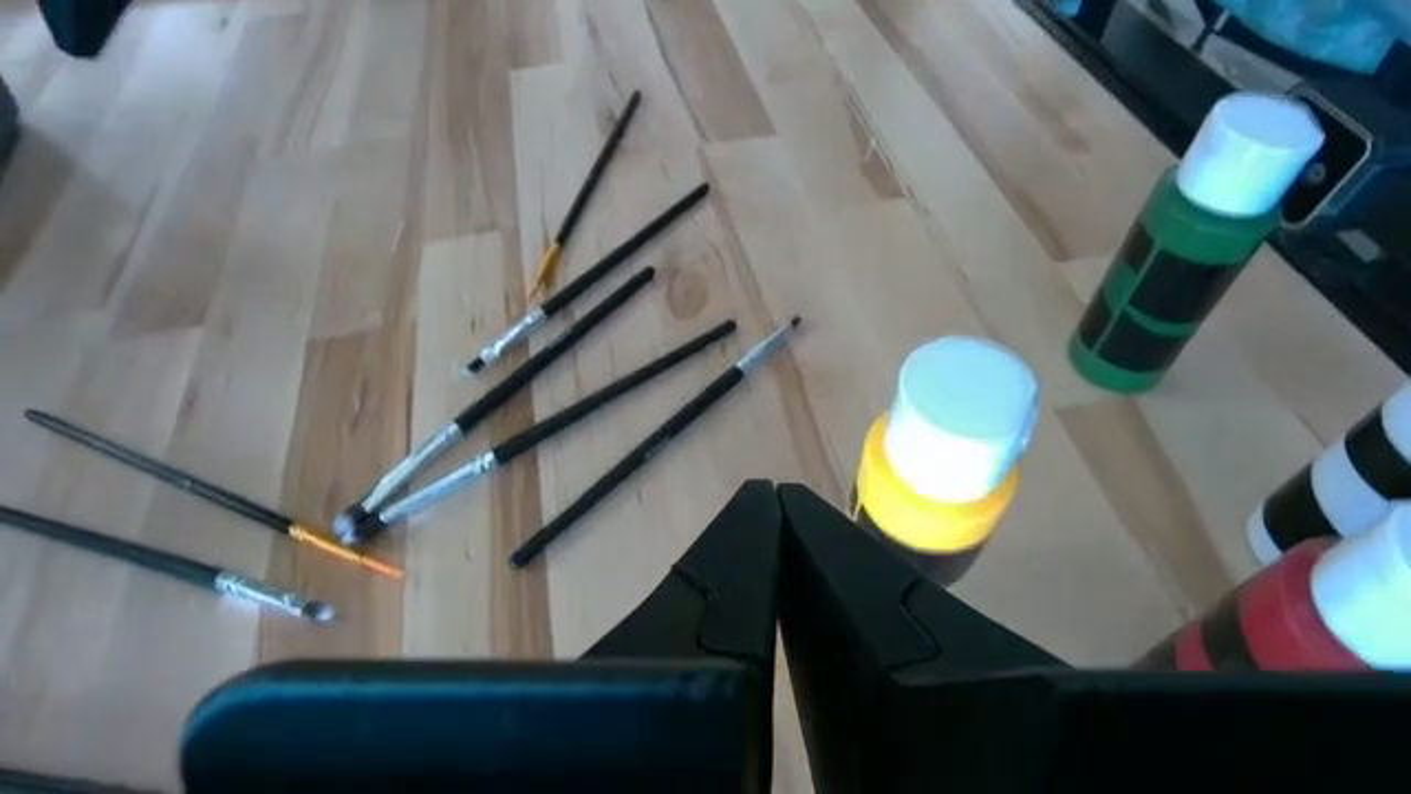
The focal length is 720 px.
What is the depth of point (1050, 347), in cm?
27.1
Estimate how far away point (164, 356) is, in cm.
28.1
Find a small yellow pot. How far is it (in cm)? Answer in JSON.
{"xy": [949, 459], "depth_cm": 13.6}
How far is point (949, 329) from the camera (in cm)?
27.8
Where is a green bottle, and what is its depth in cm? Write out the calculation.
Pixel: (1182, 250)
Edges: (1145, 205), (1237, 273)
Span in the image = √((1237 − 1145)² + (273 − 205)²) = 114 px
True span ≈ 3.3 cm
Depth = focal length × true span ÷ span in the image = 720 × 3.3 ÷ 114 = 20.8 cm
